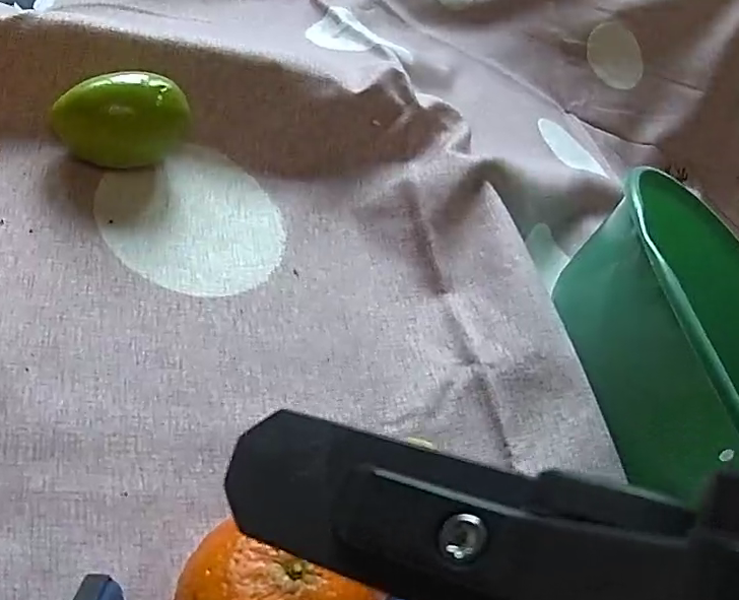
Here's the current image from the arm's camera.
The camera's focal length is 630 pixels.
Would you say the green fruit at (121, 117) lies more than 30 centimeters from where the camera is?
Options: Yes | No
No
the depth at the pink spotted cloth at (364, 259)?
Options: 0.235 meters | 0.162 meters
0.235 meters
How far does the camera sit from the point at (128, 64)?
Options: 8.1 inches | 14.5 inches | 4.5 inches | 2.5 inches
8.1 inches
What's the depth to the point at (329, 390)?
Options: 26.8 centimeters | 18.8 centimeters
18.8 centimeters
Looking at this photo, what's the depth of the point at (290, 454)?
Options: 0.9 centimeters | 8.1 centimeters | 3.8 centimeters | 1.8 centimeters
8.1 centimeters
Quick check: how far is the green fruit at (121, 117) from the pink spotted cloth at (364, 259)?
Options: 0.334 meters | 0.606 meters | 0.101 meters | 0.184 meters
0.101 meters
